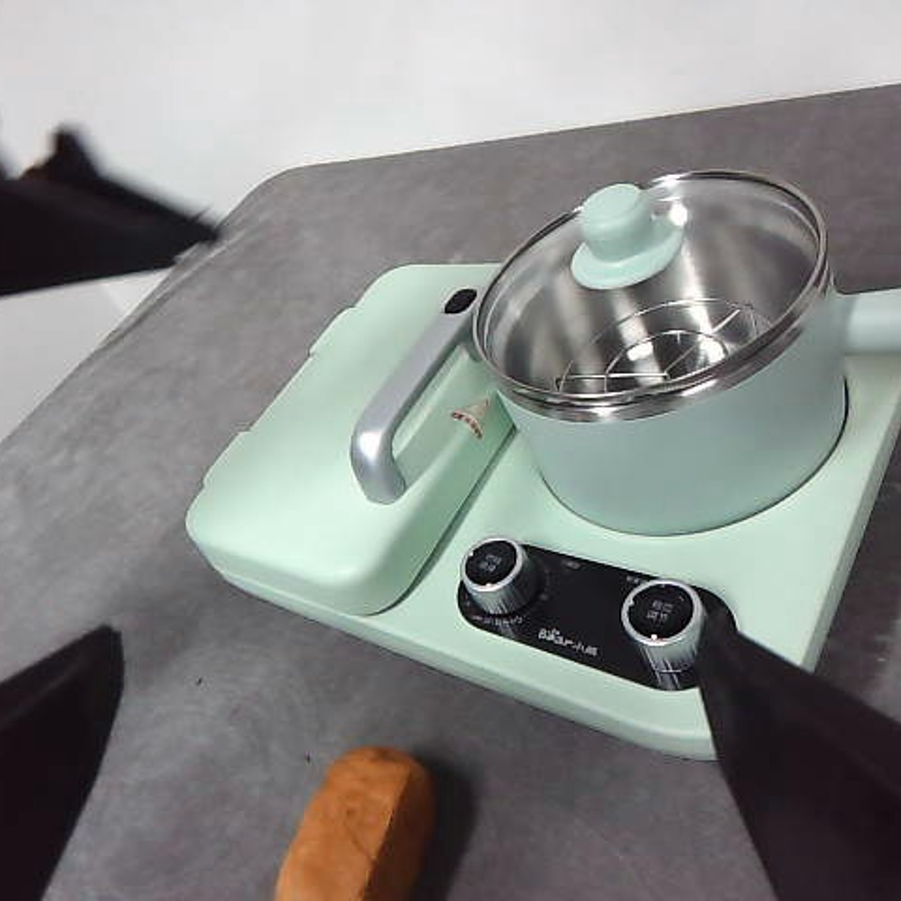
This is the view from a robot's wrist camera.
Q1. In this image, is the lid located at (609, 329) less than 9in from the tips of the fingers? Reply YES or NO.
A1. NO.

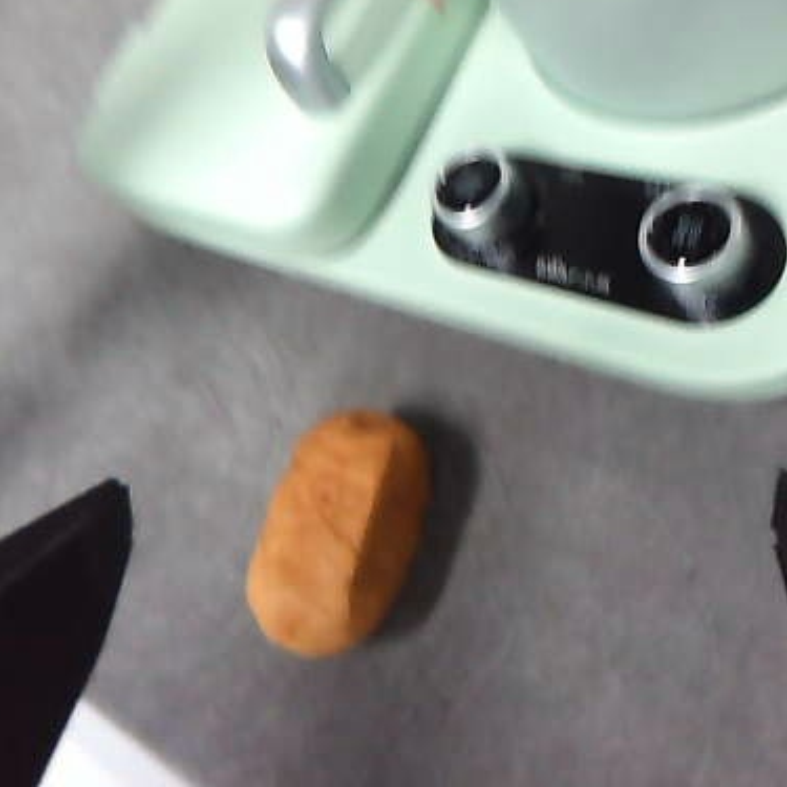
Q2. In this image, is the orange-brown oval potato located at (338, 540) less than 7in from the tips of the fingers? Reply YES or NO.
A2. NO.

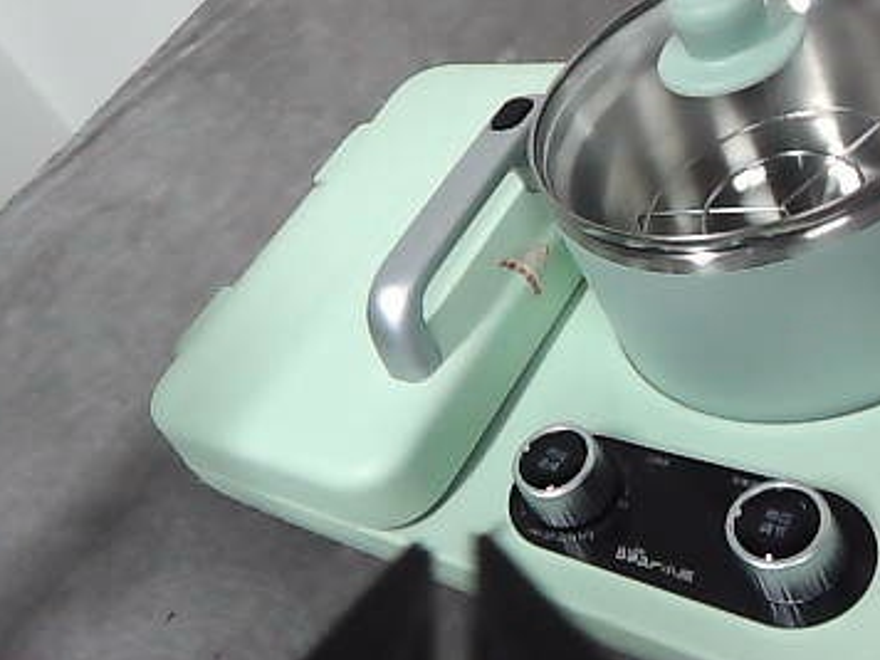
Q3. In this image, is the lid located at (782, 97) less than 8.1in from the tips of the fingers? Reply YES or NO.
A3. NO.

